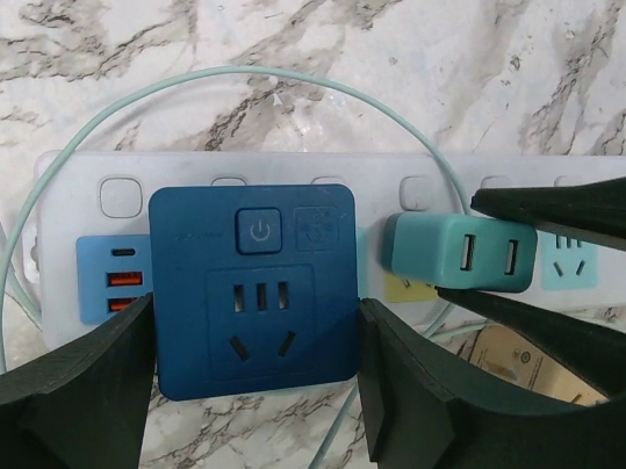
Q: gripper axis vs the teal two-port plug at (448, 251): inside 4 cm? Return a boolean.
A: false
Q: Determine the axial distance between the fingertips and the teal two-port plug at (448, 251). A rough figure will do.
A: 2 cm
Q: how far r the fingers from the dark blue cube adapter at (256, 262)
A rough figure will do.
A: 3 cm
